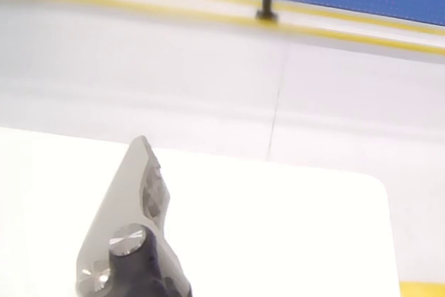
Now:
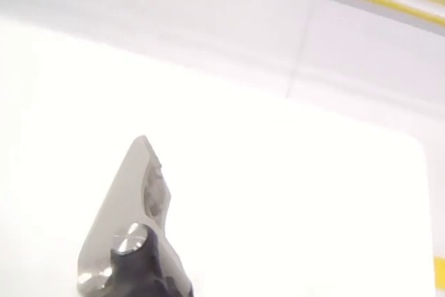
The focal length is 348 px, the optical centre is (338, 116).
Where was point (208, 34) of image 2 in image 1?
[187, 96]
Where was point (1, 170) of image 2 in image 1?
out of view
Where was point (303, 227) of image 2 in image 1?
[268, 284]
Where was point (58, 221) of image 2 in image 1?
out of view
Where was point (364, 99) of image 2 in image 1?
[347, 135]
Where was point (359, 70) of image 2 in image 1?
[338, 107]
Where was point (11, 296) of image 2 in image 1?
out of view
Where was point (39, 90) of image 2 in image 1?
[11, 189]
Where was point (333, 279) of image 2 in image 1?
out of view
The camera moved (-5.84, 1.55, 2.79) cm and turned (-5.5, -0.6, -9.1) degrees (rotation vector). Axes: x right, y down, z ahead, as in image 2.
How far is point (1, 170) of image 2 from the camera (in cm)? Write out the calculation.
Match in image 1: out of view, so can't triangulate
Depth: about 30.2 cm
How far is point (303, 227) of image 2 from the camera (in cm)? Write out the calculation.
Match in image 1: (268, 284)
Lens distortion: small
Corrected for the turn = (268, 284) rotated by (5.5, 0.6, 9.1) degrees = (252, 232)
Shift in x = 252 - 303 = -51 px
Pixels from centre = 252 - 338 = -86 px
Depth = (focal length * move right - pixels from centre * move ahead) / shift = (348 * (-5.84) - (-86) * 2.79) / (-51) = (-2032.32 - (-239.94)) / (-51) = -1792.38 / (-51) = 35.1 cm
